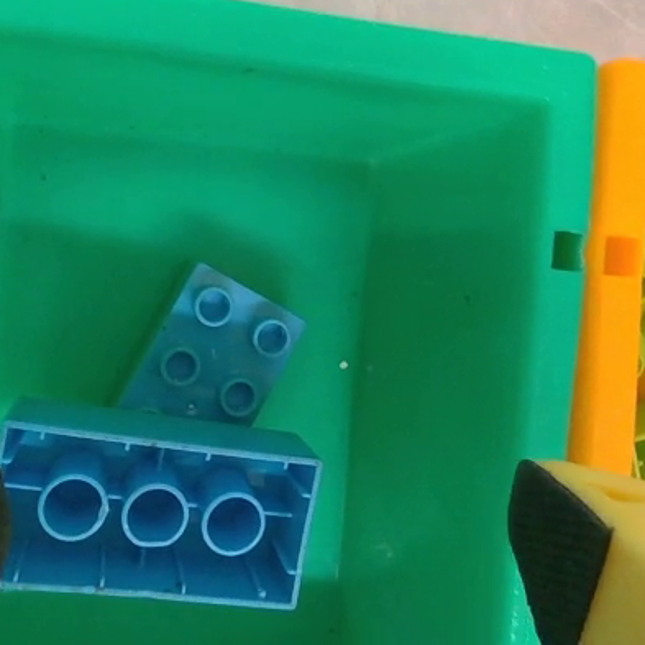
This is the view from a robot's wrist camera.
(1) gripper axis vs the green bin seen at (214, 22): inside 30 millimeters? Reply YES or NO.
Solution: NO
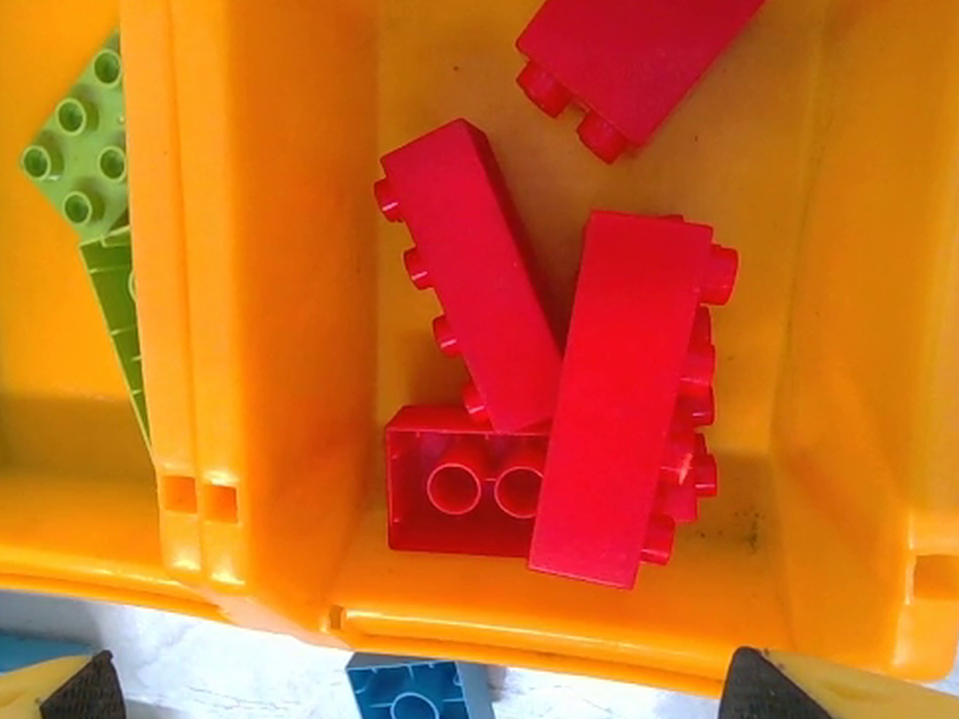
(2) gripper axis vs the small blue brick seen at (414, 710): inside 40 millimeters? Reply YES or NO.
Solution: NO
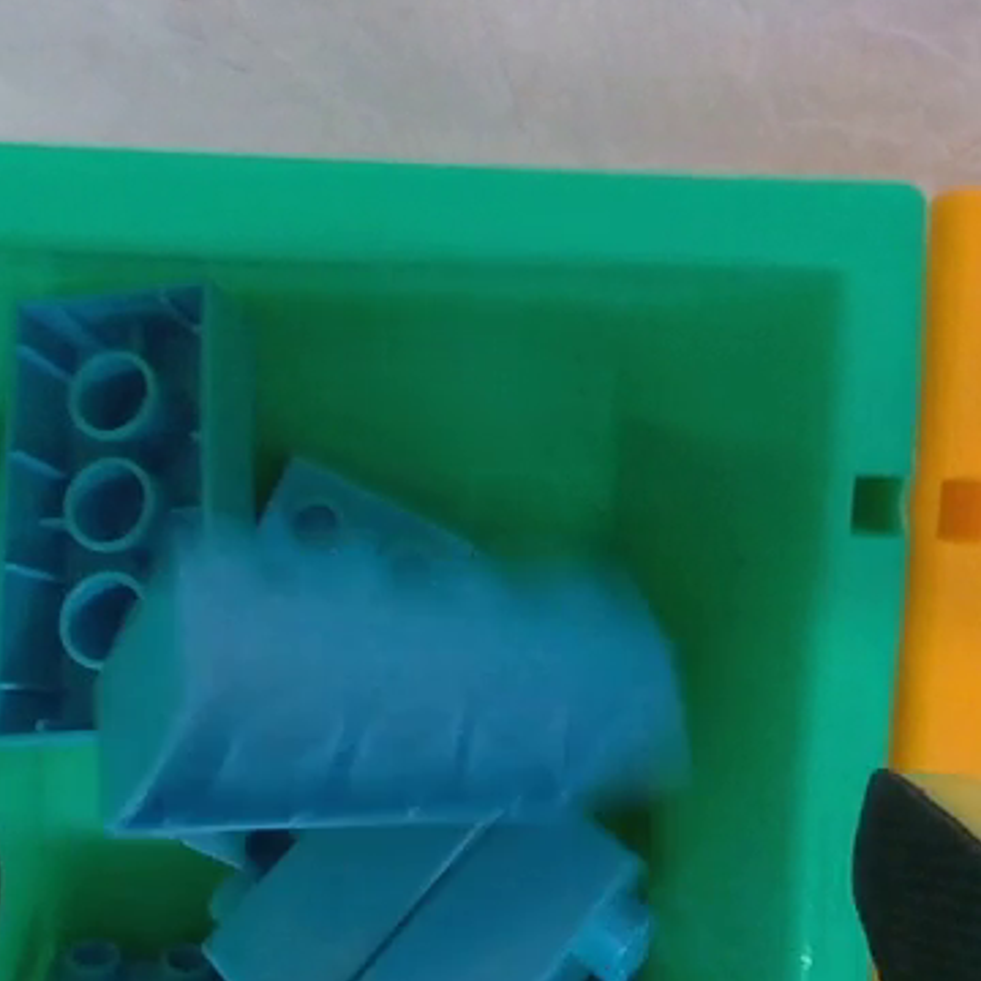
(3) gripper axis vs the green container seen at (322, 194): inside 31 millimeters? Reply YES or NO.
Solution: NO
